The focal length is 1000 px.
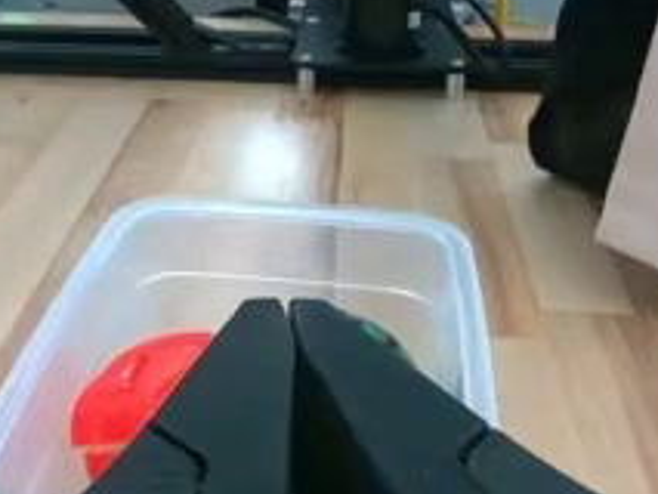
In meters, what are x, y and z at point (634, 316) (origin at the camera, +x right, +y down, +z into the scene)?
(0.135, 0.030, 0.473)

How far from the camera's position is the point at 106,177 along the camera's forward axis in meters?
0.582

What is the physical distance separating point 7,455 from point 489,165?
1.431ft

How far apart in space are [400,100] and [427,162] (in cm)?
11.5

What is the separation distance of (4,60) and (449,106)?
341 mm

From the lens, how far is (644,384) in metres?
0.426

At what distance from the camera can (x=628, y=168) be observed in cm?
46.4

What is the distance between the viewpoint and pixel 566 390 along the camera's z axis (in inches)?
16.48

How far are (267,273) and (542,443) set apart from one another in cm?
12.1

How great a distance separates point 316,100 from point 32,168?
0.219 metres

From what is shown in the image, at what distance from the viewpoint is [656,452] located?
1.275 feet

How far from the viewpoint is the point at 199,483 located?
0.221 ft

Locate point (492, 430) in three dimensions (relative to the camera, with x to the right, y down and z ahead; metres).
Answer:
(0.012, 0.014, 0.079)

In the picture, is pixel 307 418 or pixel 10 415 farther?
pixel 10 415

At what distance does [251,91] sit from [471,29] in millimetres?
202

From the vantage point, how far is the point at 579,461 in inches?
14.96

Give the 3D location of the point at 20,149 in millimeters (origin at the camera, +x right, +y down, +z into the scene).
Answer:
(-196, -61, 615)

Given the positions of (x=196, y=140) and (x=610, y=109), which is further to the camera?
(x=196, y=140)

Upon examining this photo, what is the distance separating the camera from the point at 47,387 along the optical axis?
27.1 cm

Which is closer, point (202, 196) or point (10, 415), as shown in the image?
point (10, 415)

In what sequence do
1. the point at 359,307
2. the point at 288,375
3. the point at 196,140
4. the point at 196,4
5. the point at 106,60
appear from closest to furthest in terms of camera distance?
the point at 288,375 < the point at 359,307 < the point at 196,140 < the point at 106,60 < the point at 196,4

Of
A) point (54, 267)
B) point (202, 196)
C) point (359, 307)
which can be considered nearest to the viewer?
point (359, 307)

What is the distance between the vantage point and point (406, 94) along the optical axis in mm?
730
